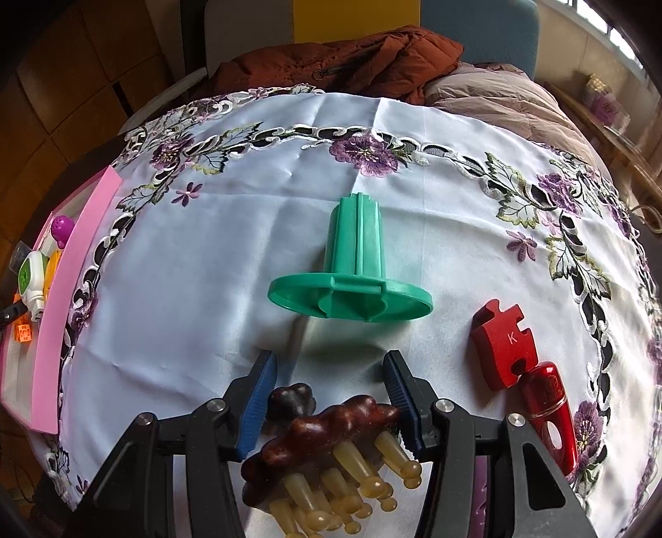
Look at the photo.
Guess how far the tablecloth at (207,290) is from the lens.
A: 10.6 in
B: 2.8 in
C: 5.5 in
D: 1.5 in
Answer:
C: 5.5 in
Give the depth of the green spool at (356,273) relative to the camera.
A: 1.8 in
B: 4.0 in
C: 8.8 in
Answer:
B: 4.0 in
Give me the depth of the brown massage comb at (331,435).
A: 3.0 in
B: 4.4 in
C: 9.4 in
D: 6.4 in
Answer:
A: 3.0 in
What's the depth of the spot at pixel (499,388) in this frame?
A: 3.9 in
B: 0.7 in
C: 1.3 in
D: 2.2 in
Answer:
A: 3.9 in
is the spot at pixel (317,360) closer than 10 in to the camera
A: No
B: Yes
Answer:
B: Yes
